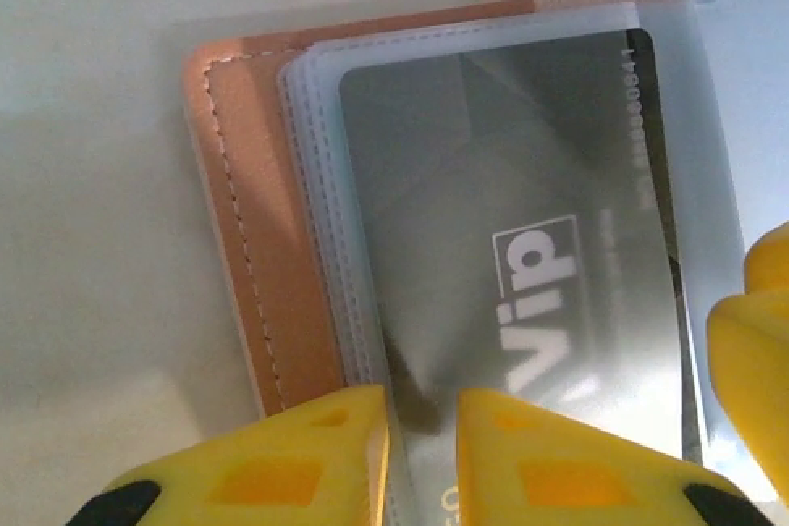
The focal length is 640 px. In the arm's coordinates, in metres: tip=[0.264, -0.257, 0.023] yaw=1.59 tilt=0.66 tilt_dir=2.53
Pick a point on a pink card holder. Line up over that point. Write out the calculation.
Pink card holder: pixel (241, 230)
Going straight down, the gripper lands at: (418, 417)
Offset right in the image ≈ -0.024 m
Offset up in the image ≈ 0.027 m
Image right, in the arm's axes = (cos(yaw), sin(yaw)) = (cos(1.59), sin(1.59)) = (-0.019, 1.000)
Image up, in the arm's axes = (-sin(yaw), cos(yaw)) = (-1.000, -0.019)
Move = offset right · image right + offset up · image up = -0.024 · (-0.019, 1.000) + 0.027 · (-1.000, -0.019) = (-0.027, -0.025) m
Goal = tip + move = (0.264, -0.257) + (-0.027, -0.025) = (0.237, -0.282) m
Distance to move = √((-0.027)² + (-0.025)²) = 0.037 m
Lined up already (within 0.02 m)? 0.037 ≥ 0.02, so no
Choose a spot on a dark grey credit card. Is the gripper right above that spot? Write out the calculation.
Dark grey credit card: pixel (524, 230)
Going straight down, the gripper lands at: (418, 417)
Offset right in the image ≈ 0.017 m
Offset up in the image ≈ 0.028 m
Image right, in the arm's axes = (cos(yaw), sin(yaw)) = (cos(1.59), sin(1.59)) = (-0.019, 1.000)
Image up, in the arm's axes = (-sin(yaw), cos(yaw)) = (-1.000, -0.019)
Move = offset right · image right + offset up · image up = 0.017 · (-0.019, 1.000) + 0.028 · (-1.000, -0.019) = (-0.028, 0.016) m
Goal = tip + move = (0.264, -0.257) + (-0.028, 0.016) = (0.236, -0.241) m
Distance to move = √((-0.028)² + 0.016²) = 0.032 m
Lined up (within 0.02 m)? 0.032 ≥ 0.02, so no
